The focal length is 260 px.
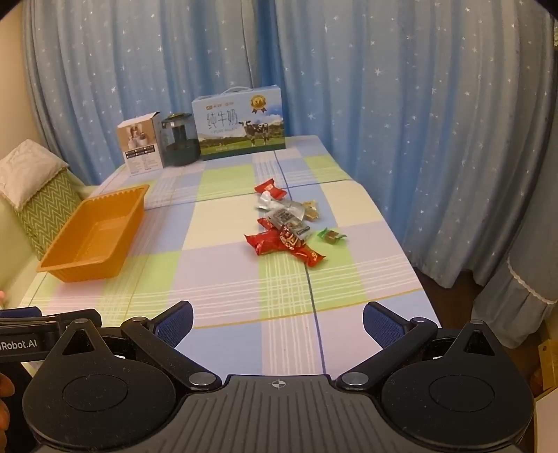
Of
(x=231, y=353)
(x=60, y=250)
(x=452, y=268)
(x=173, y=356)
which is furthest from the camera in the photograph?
(x=452, y=268)

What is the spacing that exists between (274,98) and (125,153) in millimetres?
522

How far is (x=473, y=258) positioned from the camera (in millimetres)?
1171

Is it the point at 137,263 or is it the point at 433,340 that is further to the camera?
the point at 137,263

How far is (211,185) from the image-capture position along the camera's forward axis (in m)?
0.658

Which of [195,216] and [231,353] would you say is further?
[195,216]

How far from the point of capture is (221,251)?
45.6 centimetres

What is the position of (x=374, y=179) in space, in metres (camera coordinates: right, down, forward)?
(0.403, -0.257, 1.022)

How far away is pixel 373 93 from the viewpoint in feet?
2.631

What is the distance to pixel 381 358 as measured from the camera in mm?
64

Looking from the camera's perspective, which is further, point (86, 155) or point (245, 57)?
point (86, 155)

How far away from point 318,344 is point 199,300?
0.185 metres

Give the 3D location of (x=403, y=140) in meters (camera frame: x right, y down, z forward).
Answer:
(0.501, -0.404, 0.904)

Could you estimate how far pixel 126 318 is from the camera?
34.9cm

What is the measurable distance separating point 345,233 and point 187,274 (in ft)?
0.942

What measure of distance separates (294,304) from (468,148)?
1000mm

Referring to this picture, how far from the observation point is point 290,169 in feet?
2.240

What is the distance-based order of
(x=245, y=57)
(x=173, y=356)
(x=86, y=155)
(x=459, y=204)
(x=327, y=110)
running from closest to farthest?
(x=173, y=356)
(x=245, y=57)
(x=327, y=110)
(x=459, y=204)
(x=86, y=155)

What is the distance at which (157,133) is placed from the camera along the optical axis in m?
0.731

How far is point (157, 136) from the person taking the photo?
0.740 m

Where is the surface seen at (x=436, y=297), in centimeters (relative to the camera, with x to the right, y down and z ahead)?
(85.3, 30.0, 120.0)

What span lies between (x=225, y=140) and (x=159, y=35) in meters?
0.634

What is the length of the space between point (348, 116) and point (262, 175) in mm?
475
